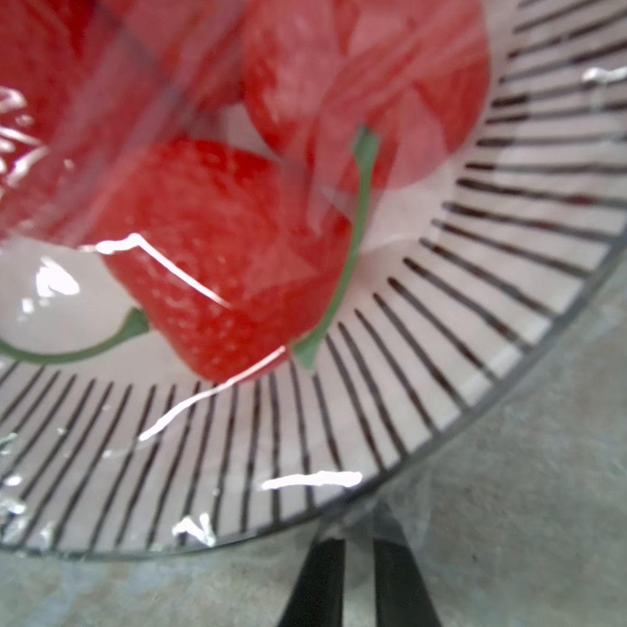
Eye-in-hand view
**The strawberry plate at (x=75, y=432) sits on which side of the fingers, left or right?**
left

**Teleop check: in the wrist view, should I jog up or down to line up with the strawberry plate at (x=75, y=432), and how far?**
3.4 centimeters up

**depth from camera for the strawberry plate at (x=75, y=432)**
around 7.5 centimeters

